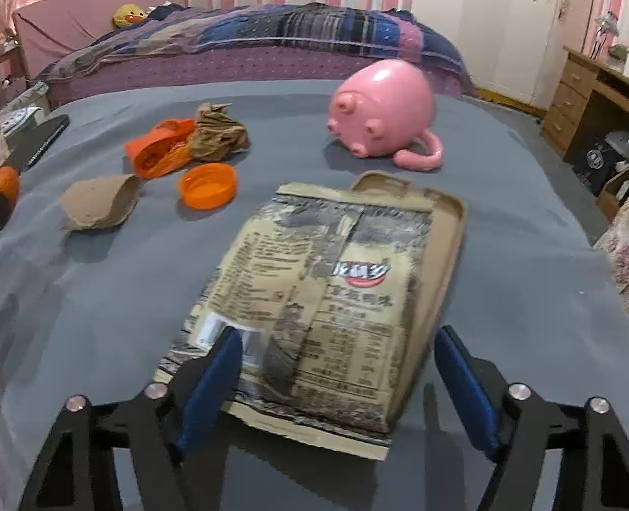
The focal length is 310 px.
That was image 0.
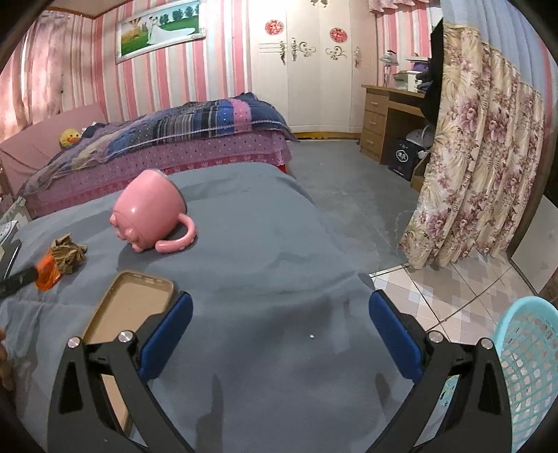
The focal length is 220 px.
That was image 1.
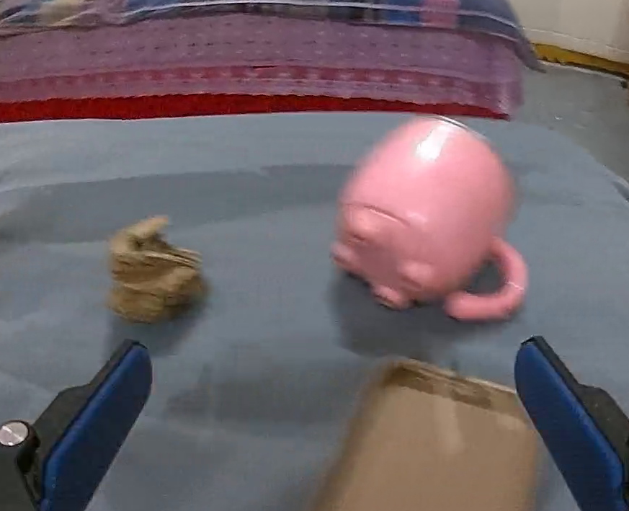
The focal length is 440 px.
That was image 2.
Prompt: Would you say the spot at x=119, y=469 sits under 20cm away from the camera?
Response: Yes.

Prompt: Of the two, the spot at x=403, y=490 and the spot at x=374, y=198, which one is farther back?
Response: The spot at x=374, y=198.

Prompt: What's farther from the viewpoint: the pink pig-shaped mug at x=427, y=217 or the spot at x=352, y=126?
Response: The spot at x=352, y=126.

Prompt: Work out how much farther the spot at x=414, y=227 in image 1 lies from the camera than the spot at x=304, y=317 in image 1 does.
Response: 54.6cm.

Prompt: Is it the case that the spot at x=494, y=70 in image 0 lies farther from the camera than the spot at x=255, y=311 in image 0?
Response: Yes.

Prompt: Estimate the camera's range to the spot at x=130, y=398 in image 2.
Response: 9.5cm.

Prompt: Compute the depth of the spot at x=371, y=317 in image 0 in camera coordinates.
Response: 11.0cm.

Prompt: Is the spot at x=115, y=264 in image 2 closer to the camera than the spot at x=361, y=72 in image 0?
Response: Yes.

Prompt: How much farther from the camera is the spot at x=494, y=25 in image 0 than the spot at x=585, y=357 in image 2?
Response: 137.7cm.

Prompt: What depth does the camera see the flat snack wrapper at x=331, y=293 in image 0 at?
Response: 11.6cm.

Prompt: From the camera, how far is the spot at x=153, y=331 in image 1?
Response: 6.8cm.

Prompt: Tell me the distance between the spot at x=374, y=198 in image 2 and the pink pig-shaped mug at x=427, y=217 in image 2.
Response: 2.4cm.

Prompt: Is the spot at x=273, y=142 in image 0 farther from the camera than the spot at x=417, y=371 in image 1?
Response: Yes.

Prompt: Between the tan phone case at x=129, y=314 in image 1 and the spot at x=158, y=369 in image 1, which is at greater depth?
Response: The tan phone case at x=129, y=314 in image 1.

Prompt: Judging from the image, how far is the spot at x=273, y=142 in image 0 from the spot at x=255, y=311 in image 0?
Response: 18.1cm.

